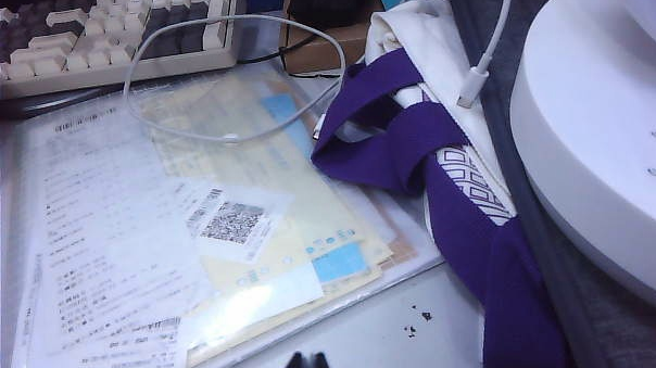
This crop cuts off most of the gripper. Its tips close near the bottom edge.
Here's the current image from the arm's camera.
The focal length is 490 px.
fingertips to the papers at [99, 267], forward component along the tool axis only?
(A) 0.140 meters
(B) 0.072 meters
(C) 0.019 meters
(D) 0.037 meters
A
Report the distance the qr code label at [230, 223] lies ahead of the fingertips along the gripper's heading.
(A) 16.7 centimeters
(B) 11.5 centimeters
A
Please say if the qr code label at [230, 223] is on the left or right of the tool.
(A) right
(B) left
B
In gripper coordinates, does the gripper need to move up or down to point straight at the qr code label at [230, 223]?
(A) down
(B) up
A
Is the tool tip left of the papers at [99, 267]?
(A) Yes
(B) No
B
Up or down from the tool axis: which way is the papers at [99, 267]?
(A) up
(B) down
B
